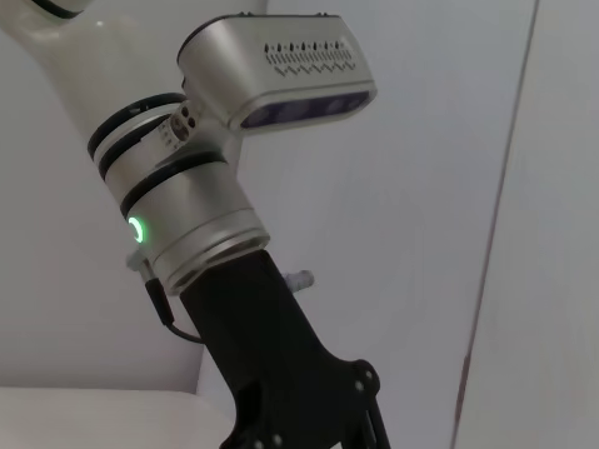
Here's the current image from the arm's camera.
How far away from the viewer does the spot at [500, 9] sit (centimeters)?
56.0 cm

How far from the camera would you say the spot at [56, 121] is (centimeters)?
75.7 cm

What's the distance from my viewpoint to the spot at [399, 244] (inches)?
24.5 in

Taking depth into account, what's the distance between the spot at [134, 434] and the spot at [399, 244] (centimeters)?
30.2 cm

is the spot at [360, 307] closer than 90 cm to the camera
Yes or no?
yes

